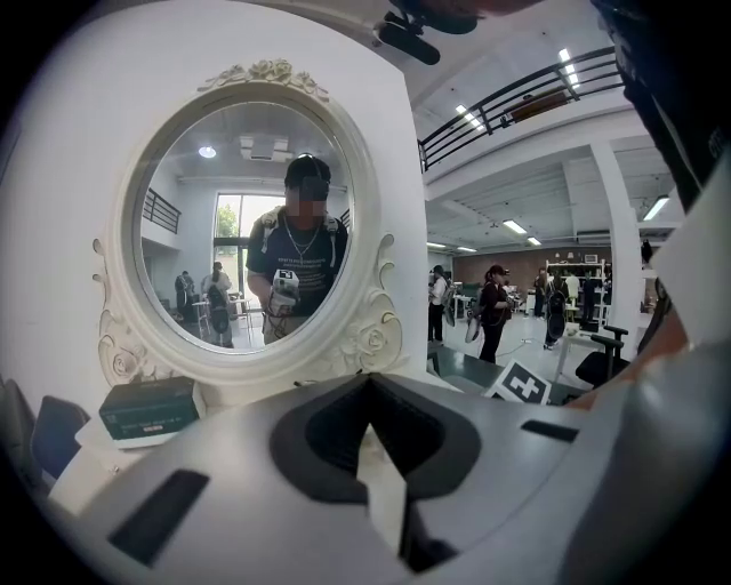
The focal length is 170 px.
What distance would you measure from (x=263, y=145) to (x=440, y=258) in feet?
18.702

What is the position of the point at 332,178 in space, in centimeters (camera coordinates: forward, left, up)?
(32.2, 7.1, 24.1)

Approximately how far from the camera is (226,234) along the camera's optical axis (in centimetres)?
26.6

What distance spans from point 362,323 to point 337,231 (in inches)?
7.83

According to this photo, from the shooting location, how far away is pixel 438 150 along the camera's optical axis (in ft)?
8.232

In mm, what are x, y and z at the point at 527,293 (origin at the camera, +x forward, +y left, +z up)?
(4483, -5288, 0)

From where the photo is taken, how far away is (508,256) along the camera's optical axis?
5.000 m

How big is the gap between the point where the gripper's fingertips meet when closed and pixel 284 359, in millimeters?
247

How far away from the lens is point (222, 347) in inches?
10.70

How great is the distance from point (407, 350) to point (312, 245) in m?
0.364

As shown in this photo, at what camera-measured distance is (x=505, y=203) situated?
290.8cm

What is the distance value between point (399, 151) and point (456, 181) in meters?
2.680

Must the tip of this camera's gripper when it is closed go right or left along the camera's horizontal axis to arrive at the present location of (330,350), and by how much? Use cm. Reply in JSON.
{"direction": "left", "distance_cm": 8.0}

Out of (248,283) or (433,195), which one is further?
(433,195)

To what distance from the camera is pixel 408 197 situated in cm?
43.6

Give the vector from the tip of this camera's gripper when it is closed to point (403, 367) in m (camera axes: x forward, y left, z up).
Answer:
(0.335, -0.094, -0.150)

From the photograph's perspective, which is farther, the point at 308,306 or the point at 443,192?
the point at 443,192

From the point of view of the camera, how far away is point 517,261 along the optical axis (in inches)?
187.81

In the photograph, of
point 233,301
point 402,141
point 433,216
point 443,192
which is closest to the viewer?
point 233,301

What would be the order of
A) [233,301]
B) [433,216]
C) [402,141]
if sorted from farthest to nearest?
[433,216]
[402,141]
[233,301]

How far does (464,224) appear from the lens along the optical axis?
13.548ft

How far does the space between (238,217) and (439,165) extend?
327.8 cm

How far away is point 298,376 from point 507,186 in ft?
12.343

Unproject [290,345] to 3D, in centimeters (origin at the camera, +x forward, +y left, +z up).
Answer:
(30.5, 14.4, -10.0)

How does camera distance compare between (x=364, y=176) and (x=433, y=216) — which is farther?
(x=433, y=216)

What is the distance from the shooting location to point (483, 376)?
1.367 metres

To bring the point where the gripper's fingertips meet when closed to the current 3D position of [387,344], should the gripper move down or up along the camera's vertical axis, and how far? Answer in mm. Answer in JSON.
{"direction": "down", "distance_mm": 68}
